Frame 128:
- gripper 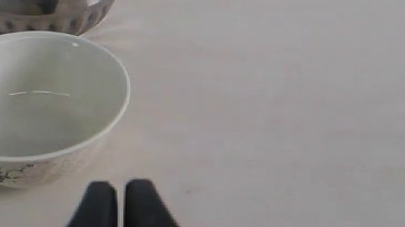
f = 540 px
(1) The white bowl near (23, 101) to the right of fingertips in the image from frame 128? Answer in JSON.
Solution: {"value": false}
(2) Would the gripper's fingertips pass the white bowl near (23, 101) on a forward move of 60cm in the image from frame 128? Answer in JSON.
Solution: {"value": true}
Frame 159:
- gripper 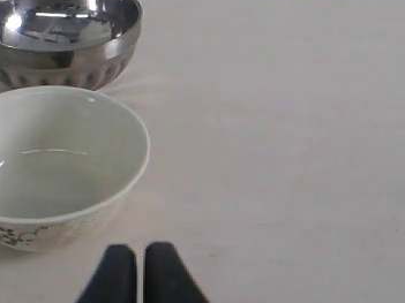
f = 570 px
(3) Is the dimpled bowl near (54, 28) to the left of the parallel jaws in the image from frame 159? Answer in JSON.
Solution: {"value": true}
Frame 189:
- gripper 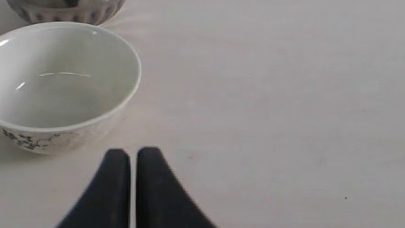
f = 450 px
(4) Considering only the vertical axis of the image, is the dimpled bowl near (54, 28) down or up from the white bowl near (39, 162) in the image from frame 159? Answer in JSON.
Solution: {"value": "up"}
